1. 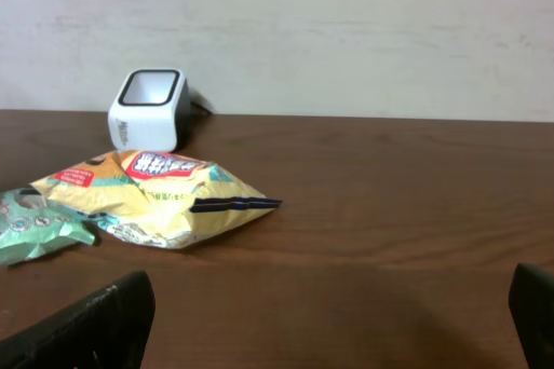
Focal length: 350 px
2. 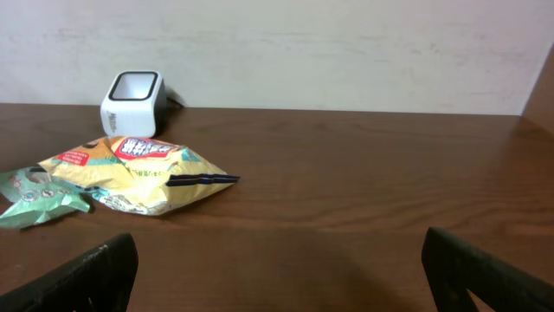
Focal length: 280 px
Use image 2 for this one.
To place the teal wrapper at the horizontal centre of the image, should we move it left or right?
right
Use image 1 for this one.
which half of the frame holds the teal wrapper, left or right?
left
